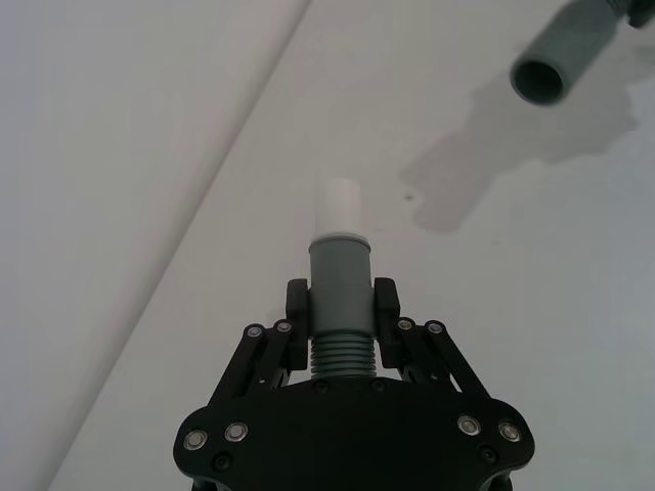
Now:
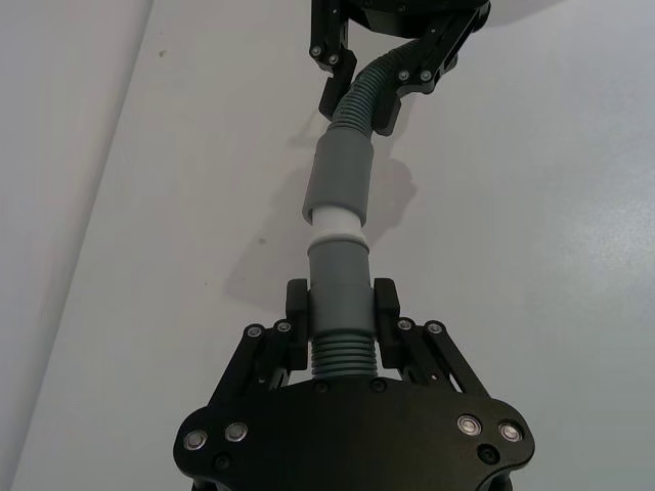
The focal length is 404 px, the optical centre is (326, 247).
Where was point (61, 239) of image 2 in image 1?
[220, 142]
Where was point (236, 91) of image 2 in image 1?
[419, 32]
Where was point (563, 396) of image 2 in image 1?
out of view
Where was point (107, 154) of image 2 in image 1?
[276, 71]
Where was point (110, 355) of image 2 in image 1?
[244, 261]
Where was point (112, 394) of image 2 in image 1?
[239, 297]
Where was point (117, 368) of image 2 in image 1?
[248, 275]
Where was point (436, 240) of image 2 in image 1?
[622, 245]
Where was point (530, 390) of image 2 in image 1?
out of view
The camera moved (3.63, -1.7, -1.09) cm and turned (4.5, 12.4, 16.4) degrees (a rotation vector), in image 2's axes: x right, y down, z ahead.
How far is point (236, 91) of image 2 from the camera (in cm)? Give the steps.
Match in image 1: (419, 32)
Lens distortion: small
With the camera's turn undone = (419, 32) rotated by (-4.5, -12.4, -16.4) degrees = (273, 68)
Disparity in x = 273 - 236 = 37 px
Pixels from centre = 273 - 326 = -53 px
Depth = (focal length * move right - pixels from centre * move ahead) / disparity = (404 * 3.63 - (-53) * (-1.09)) / 37 = (1466.52 - 57.77) / 37 = 1408.75 / 37 = 38.1 cm
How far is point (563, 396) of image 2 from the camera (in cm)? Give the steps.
Match in image 1: out of view, so can't triangulate
Estimated depth: about 19.7 cm
